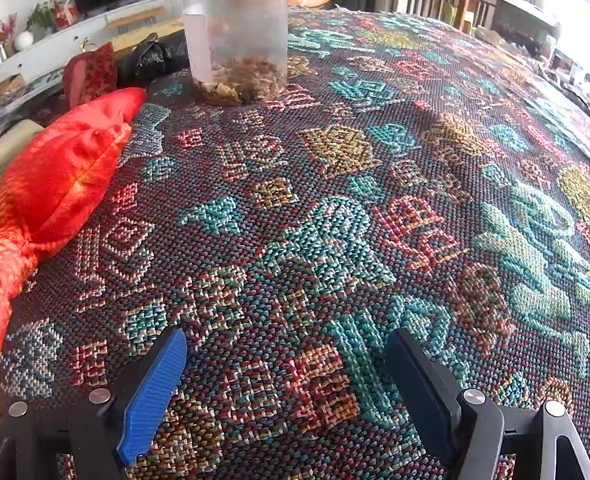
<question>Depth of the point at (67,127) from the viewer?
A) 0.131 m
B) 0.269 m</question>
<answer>A) 0.131 m</answer>
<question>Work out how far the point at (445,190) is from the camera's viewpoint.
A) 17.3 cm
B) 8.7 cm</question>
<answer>A) 17.3 cm</answer>
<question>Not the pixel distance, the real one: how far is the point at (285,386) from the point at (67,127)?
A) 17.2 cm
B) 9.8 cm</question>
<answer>A) 17.2 cm</answer>
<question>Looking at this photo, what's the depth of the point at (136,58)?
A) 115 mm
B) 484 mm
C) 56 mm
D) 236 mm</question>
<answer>D) 236 mm</answer>
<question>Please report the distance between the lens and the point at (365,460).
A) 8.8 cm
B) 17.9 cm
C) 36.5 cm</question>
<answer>A) 8.8 cm</answer>
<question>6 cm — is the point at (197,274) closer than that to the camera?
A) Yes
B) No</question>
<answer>B) No</answer>
